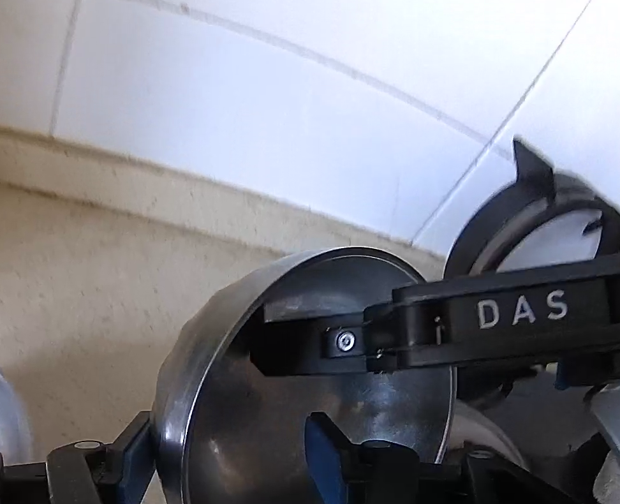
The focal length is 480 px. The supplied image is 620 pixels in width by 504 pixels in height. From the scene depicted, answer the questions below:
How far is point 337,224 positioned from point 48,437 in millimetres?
277

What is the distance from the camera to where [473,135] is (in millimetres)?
362

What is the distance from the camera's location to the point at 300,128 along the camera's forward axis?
1.123ft

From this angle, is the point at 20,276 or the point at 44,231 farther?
the point at 44,231

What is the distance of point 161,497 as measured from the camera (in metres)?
0.219

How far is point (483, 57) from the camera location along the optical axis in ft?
1.032

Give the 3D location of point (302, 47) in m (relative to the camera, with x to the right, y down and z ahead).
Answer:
(-0.001, -0.137, 0.300)

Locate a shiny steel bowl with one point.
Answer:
[303,391]

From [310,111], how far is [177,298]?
0.532 feet

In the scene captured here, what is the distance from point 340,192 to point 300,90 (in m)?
0.097

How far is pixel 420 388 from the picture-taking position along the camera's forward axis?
16.3cm

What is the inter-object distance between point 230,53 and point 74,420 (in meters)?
0.246

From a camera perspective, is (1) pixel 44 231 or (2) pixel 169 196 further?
(2) pixel 169 196

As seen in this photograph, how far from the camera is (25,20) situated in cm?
24.7

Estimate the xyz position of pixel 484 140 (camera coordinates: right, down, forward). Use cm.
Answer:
(14.3, -9.2, 36.4)

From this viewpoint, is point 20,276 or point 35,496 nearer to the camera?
point 35,496

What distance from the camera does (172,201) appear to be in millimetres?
354

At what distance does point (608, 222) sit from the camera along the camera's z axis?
39.7 cm
